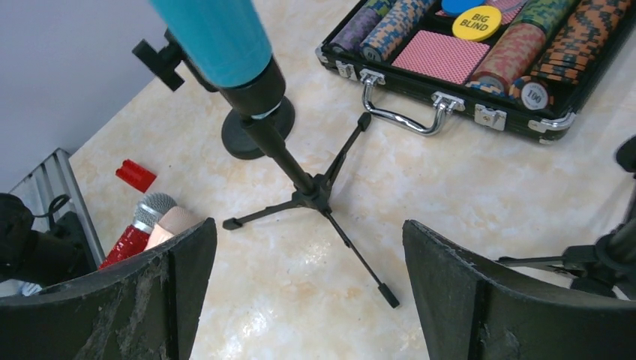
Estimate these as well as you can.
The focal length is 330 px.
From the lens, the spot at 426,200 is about 314 mm away.
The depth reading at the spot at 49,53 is 554 mm.
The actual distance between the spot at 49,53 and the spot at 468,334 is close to 737 mm.
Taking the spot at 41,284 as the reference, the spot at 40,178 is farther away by 196 mm.
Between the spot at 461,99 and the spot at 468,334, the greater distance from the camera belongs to the spot at 461,99.
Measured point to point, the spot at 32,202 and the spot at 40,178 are 60 mm apart.
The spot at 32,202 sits 580 mm from the camera.
